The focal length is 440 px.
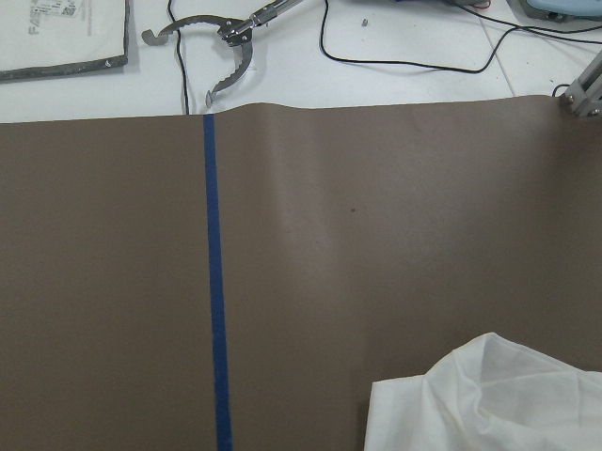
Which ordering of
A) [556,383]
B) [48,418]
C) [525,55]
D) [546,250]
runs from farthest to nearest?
[525,55] > [546,250] > [556,383] > [48,418]

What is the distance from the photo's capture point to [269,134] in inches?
16.09

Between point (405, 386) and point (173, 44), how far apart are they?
1.736ft

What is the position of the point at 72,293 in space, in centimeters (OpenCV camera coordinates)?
(-17.5, 5.0, 33.4)

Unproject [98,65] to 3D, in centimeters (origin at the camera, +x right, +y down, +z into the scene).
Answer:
(-26.5, -21.3, 57.0)

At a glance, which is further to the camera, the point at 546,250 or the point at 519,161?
the point at 519,161

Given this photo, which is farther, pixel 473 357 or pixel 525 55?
pixel 525 55

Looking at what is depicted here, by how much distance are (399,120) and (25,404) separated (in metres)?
0.39

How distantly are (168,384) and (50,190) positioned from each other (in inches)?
7.76

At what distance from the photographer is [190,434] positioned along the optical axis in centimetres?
29.6

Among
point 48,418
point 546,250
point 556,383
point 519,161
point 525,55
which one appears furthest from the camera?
point 525,55

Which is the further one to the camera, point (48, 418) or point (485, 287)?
point (485, 287)

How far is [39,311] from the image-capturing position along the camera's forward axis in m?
0.33

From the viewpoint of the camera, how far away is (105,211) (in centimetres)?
36.6

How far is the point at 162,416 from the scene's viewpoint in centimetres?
30.0

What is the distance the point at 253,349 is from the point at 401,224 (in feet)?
0.54

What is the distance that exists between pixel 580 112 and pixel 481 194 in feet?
0.50

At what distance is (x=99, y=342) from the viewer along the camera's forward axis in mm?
319

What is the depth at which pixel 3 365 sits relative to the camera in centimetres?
30.8

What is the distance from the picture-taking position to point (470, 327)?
1.124 feet

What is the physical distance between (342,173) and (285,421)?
0.698 feet

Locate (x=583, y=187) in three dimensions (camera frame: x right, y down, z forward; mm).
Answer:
(265, -38, 410)

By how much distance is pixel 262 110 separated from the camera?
417 millimetres
